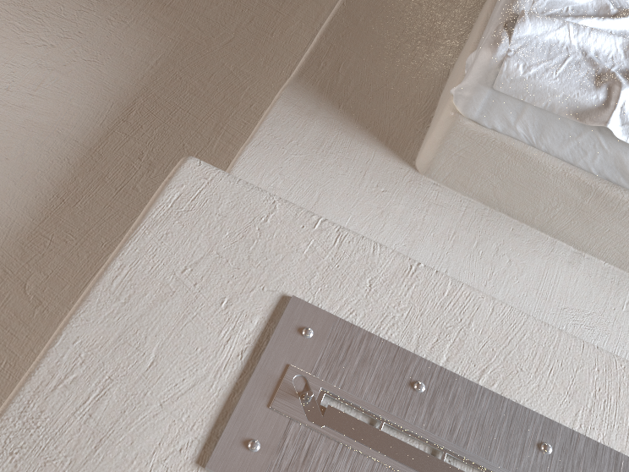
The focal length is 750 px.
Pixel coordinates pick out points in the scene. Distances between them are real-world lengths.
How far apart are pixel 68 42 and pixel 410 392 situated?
1543 millimetres

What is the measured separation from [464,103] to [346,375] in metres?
0.79

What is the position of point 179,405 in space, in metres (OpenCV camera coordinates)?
(-0.19, 0.24, 1.06)

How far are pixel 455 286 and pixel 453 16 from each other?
124cm

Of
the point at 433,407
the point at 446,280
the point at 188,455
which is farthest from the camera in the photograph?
the point at 446,280

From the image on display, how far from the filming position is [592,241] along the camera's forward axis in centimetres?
180

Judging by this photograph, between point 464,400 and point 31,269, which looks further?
point 31,269

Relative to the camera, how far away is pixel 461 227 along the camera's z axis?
5.96 feet

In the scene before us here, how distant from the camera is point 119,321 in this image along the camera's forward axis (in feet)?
3.63

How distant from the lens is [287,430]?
1.07 metres

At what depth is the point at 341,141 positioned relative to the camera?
1.88m

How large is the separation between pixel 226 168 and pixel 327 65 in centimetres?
39

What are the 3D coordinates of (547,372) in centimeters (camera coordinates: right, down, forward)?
(37, 22, 121)

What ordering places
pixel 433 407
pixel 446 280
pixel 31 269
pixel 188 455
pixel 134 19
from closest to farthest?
pixel 188 455 → pixel 433 407 → pixel 446 280 → pixel 31 269 → pixel 134 19

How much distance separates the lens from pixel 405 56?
2103 mm

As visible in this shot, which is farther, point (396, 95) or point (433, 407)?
point (396, 95)

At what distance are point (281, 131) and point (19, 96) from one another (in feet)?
2.44

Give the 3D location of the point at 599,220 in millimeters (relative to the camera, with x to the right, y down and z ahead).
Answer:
(657, -36, 1740)

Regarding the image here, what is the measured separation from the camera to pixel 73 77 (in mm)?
2083

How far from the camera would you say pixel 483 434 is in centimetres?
113

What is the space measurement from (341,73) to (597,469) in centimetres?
123

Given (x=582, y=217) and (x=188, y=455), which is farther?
(x=582, y=217)

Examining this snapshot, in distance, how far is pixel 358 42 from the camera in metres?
2.09
